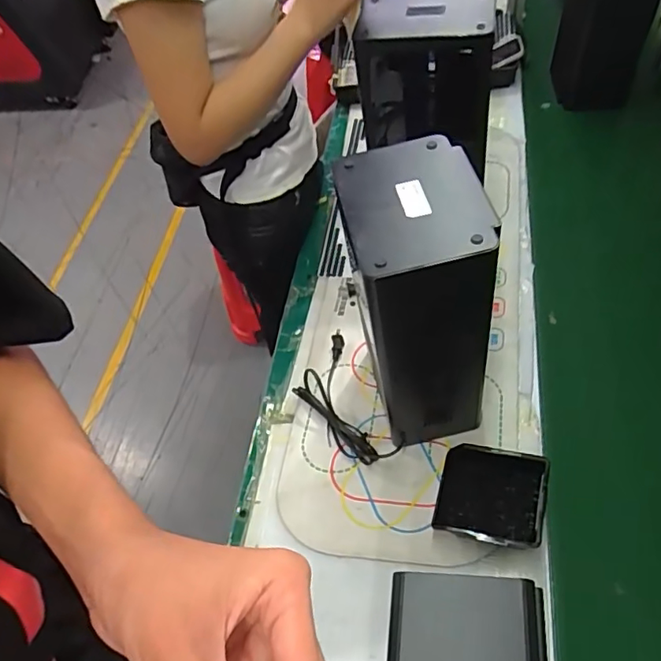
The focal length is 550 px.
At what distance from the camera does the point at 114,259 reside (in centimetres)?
231.3

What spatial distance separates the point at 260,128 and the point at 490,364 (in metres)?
0.542

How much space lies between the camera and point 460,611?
1.503ft

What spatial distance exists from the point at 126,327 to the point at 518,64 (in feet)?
5.152

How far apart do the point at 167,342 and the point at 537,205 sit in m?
1.352

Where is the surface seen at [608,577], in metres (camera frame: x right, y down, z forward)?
(0.570, 0.505, 1.029)

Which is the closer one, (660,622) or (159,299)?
(660,622)

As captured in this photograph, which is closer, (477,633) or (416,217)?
(477,633)

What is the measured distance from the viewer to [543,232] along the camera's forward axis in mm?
1297

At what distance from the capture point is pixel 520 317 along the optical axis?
891mm

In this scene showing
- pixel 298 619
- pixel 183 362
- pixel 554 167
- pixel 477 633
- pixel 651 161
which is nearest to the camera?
pixel 298 619

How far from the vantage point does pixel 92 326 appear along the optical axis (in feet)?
6.922

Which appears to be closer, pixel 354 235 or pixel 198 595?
pixel 198 595

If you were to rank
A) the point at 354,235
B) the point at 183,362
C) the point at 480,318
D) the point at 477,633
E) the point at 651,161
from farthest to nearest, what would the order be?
the point at 183,362 → the point at 651,161 → the point at 480,318 → the point at 354,235 → the point at 477,633

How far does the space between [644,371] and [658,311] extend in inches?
4.82

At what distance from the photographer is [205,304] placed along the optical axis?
6.902ft

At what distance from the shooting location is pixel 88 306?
2176mm

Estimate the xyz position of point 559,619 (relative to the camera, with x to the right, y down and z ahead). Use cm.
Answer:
(48.5, 61.1, 106.0)

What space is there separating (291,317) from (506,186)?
517 mm

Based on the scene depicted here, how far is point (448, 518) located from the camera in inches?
26.69

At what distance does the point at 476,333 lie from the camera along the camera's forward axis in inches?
25.61

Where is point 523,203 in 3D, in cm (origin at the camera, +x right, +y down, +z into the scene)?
(37.0, -23.6, 105.2)

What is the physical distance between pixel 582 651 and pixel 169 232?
2090 mm
